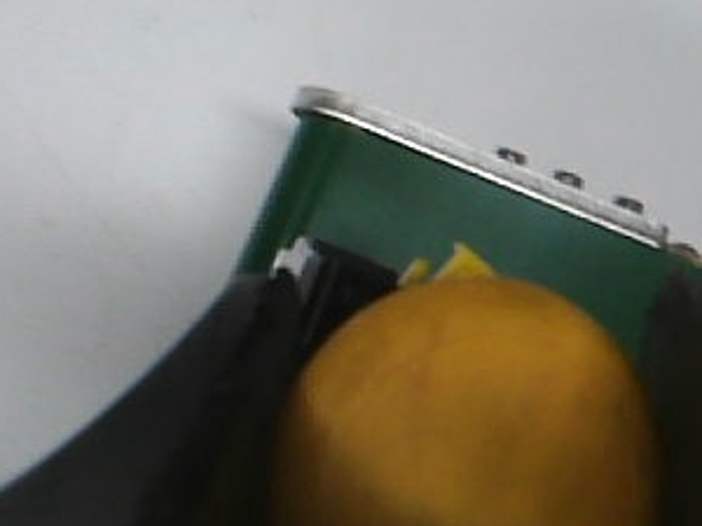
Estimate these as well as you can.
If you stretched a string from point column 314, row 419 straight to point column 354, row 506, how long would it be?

0.9 cm

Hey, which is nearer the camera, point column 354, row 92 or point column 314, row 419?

Point column 314, row 419

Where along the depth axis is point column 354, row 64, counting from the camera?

29.8 cm

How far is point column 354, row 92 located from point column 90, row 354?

9.0 cm

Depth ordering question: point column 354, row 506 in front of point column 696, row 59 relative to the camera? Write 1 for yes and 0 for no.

1

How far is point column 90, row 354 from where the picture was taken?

28.6 cm

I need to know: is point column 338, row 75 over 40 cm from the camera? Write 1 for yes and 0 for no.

0

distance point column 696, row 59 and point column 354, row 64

9.9 cm

